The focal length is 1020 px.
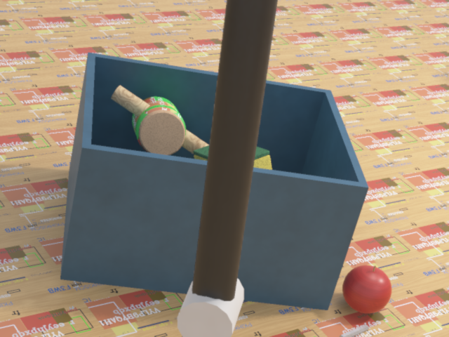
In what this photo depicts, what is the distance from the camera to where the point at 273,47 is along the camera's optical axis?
7.744 ft

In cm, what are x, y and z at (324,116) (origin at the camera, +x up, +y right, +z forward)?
(8.3, 16.2, 165.4)

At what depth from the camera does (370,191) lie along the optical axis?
187.5 centimetres

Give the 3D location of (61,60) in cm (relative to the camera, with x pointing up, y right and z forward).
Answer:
(21.9, -33.0, 206.9)

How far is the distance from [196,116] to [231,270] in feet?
1.94

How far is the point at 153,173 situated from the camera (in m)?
1.38

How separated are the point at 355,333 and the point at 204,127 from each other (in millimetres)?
427

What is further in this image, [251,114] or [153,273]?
[153,273]

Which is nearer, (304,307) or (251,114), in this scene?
(251,114)

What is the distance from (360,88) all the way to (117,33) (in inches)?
21.65

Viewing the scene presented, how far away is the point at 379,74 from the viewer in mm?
2359

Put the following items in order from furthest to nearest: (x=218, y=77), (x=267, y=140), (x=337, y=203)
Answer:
(x=267, y=140) > (x=337, y=203) > (x=218, y=77)

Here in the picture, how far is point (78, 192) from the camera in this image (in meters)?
1.39

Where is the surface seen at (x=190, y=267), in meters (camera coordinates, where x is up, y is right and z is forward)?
(-0.143, -0.049, 1.470)

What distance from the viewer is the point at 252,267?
148.0 centimetres

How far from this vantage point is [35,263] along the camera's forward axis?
58.27 inches

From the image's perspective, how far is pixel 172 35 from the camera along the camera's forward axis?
2295 mm

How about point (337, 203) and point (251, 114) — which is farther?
point (337, 203)

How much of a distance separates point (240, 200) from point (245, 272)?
42.6 cm

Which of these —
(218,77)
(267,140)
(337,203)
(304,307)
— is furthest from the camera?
(267,140)

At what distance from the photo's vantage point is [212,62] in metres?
2.21

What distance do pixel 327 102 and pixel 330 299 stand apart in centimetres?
32.4

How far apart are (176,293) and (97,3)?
105.8 cm
